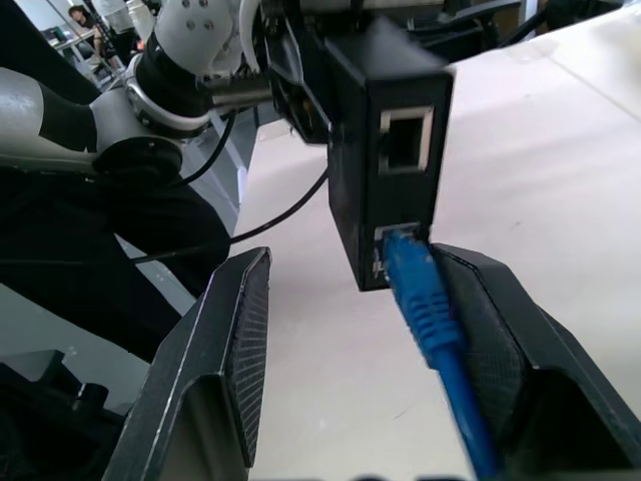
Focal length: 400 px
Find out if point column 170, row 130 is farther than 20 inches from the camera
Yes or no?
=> No.
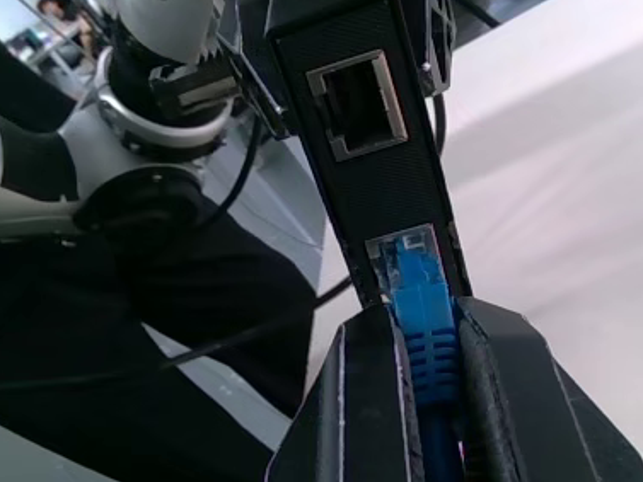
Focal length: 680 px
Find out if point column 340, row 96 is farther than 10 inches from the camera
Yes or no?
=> No.
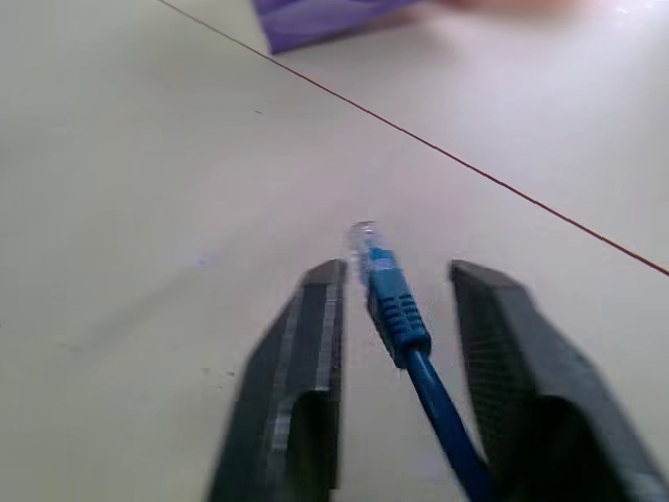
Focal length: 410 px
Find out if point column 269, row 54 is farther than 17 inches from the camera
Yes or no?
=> No.
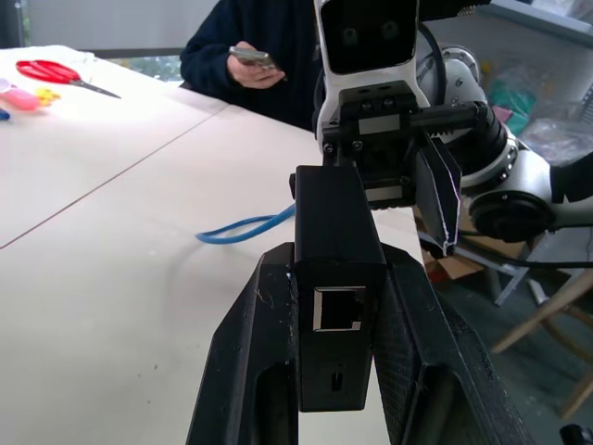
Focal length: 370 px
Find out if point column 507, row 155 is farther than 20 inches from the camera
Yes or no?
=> No.
